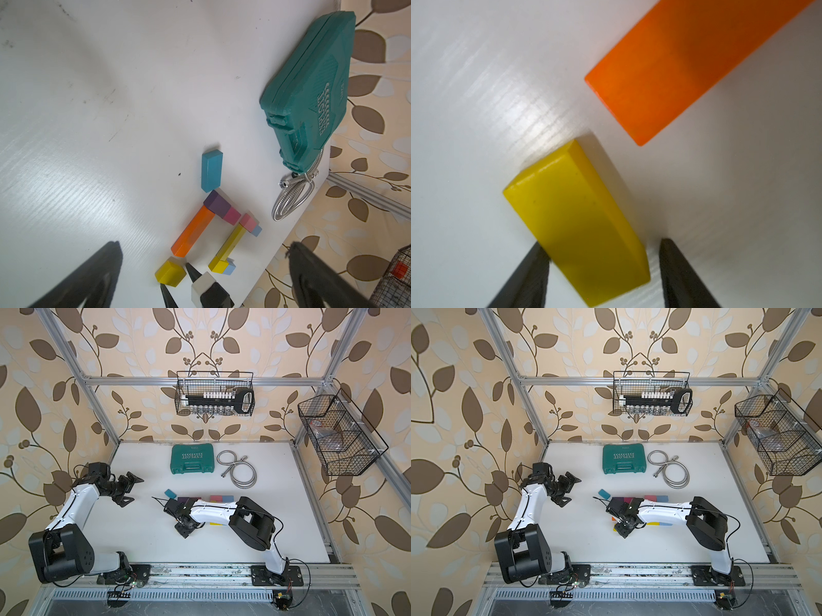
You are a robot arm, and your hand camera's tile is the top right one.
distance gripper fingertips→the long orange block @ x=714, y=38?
About 9.1 centimetres

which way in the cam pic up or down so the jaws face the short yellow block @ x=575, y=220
Up

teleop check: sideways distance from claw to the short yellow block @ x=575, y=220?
0.9 centimetres left

